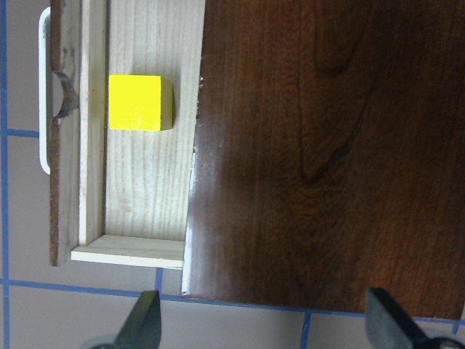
Prompt: Does the white handle lie left or right of the jaws?
Response: left

Prompt: In image space from the wrist cam, does the gripper go up or down toward the white handle?
Response: up

Prompt: Would the white handle remain out ahead of the end effector after it moves 30 cm forward?
Response: no

